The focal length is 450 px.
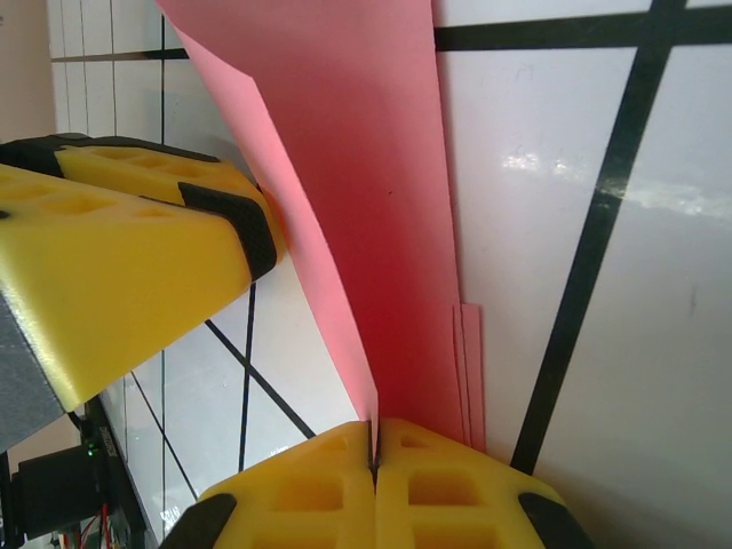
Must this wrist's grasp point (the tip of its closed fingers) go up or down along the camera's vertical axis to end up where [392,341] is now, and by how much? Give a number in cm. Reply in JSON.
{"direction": "up", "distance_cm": 2.3}

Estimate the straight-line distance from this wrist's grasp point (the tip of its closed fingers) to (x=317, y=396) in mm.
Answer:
33

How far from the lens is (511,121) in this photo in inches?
2.73

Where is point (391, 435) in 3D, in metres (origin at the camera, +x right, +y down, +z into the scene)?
(0.005, 0.028, 0.082)

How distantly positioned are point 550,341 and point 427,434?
28 mm

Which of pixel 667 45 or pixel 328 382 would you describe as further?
pixel 328 382

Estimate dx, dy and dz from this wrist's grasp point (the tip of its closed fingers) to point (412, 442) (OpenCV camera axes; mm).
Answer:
(6, -5, -13)

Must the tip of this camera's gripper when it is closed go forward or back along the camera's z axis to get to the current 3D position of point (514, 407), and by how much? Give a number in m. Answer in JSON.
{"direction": "back", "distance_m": 0.019}

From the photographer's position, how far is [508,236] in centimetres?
7.2

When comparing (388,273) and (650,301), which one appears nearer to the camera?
(650,301)

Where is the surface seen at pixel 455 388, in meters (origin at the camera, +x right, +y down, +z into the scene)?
(0.016, 0.019, 0.081)

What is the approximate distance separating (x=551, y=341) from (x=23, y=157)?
13.1cm

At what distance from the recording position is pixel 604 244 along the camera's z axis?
2.38 inches

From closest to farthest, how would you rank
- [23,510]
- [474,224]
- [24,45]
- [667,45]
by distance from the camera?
[667,45], [474,224], [23,510], [24,45]

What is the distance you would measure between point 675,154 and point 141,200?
0.281ft

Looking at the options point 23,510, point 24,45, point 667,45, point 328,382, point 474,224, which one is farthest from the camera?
point 24,45

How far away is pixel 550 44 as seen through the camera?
63mm

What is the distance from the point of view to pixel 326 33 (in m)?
0.085

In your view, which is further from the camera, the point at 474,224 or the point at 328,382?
the point at 328,382

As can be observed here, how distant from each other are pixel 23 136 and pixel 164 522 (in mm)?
481

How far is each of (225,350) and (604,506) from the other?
0.138 meters

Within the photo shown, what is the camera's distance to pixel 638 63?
5.5 centimetres

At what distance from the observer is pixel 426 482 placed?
0.071 m

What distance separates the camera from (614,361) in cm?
6.1

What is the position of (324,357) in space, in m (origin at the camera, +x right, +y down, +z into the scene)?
(-0.011, 0.020, 0.118)

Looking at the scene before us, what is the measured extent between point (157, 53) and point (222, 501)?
20.5 cm

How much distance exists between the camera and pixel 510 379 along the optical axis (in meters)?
0.074
